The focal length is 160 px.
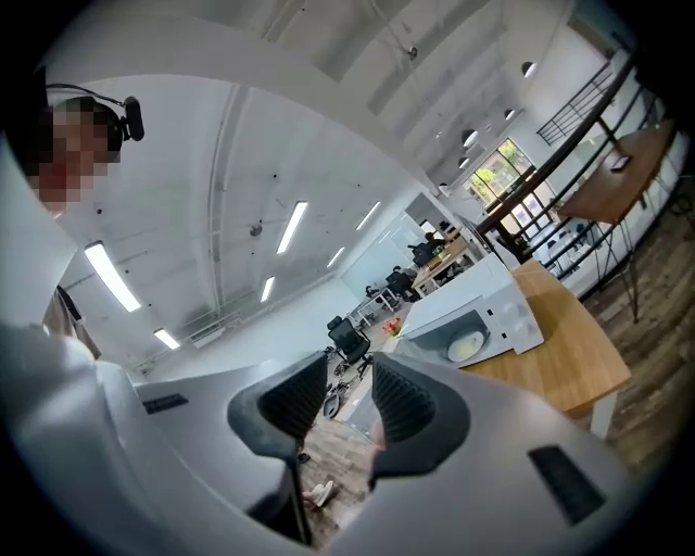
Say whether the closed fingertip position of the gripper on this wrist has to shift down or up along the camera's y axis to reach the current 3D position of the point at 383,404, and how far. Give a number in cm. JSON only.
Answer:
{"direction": "down", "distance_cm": 2.9}

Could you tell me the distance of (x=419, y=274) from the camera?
266.1cm

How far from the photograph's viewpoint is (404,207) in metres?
5.09

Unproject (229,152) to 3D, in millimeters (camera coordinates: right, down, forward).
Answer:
(-1438, -1496, 1454)

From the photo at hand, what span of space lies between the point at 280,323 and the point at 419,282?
4373mm

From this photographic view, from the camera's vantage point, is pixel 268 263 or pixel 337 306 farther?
pixel 337 306

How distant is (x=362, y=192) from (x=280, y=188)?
8.916ft

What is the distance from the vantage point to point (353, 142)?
2826 mm

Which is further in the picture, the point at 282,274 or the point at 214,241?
the point at 282,274

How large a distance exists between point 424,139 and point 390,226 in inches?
113.92

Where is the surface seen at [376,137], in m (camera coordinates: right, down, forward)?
(0.249, -1.218, 1.184)

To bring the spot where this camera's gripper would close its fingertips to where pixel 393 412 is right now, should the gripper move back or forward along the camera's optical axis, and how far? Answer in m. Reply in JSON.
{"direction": "back", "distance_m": 0.028}

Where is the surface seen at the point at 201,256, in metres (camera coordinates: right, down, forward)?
(-2.518, -0.321, 2.259)

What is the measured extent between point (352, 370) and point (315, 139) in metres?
4.45

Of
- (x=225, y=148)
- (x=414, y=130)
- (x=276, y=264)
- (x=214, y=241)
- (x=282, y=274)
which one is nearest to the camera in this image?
(x=225, y=148)

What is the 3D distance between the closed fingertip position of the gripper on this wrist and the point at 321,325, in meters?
5.60

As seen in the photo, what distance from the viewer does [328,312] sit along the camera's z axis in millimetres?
5745

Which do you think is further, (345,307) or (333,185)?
(345,307)

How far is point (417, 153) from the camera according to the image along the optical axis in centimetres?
393.5

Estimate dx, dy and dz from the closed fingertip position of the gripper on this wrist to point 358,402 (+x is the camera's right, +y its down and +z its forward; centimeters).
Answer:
(3.7, 30.0, 28.2)

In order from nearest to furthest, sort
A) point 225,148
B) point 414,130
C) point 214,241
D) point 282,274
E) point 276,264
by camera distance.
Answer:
point 225,148
point 214,241
point 414,130
point 276,264
point 282,274

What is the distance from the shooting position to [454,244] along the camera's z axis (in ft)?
7.61

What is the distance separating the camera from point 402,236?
5.36m

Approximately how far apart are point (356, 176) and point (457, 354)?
14.383ft

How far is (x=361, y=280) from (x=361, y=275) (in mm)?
206

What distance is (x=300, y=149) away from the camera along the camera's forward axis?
2.28 metres

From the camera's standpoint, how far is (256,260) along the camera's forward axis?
3849 mm
